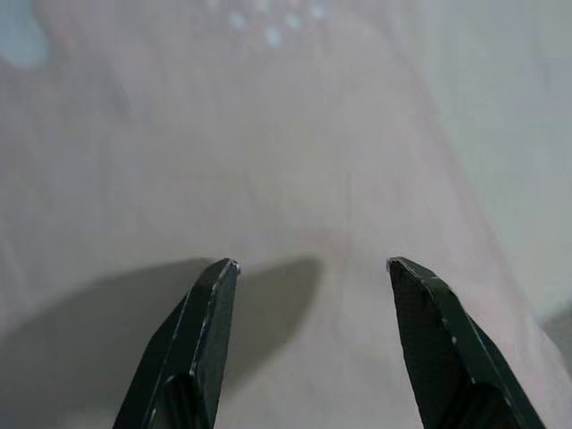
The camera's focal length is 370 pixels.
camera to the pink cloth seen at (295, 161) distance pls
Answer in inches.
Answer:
5.1 inches
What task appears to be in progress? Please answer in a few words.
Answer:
Possibly approaching fabric to grasp it.
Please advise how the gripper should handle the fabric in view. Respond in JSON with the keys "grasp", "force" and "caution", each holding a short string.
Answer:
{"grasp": "pinch a fold or an edge between the two fingers", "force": "light but firm enough to prevent slipping", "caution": "lift slowly and avoid pressing the fingertips hard into the surface below"}
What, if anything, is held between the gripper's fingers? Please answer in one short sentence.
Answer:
Nothing is held between the gripper's fingers.
